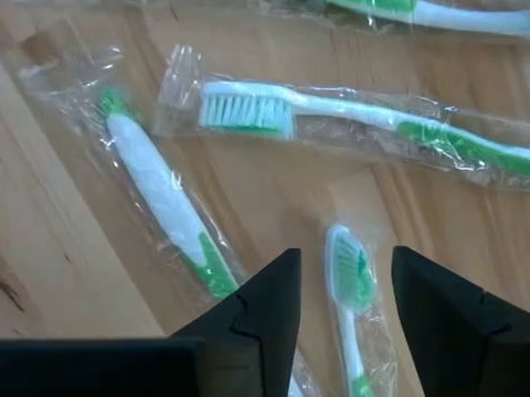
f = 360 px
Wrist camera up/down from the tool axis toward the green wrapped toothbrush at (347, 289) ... down
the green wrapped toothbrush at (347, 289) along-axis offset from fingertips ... 2 centimeters
